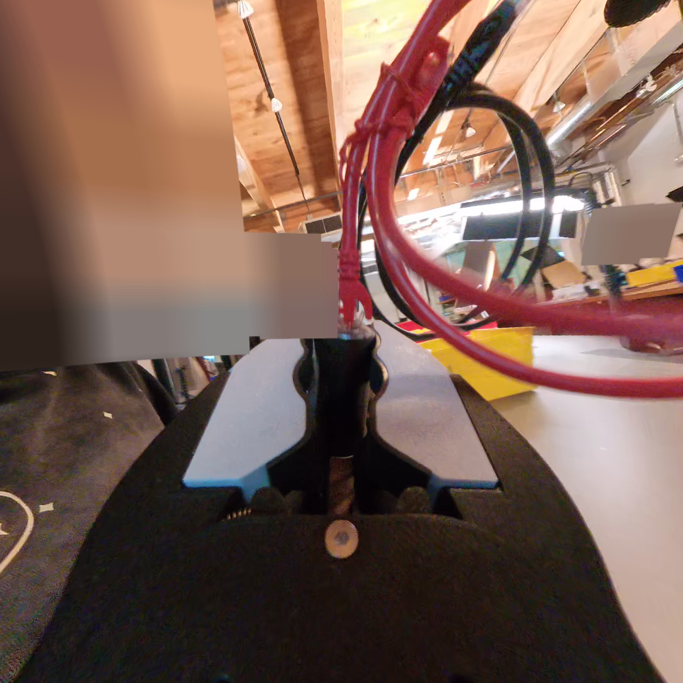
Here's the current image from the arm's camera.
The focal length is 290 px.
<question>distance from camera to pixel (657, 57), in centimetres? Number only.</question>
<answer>256.2</answer>
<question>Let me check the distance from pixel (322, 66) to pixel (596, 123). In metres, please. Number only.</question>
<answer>3.780</answer>
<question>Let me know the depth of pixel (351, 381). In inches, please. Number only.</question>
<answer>4.3</answer>
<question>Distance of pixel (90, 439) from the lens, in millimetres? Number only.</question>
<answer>211</answer>
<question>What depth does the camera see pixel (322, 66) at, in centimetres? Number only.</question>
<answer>274.5</answer>
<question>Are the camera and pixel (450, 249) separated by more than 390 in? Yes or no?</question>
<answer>no</answer>
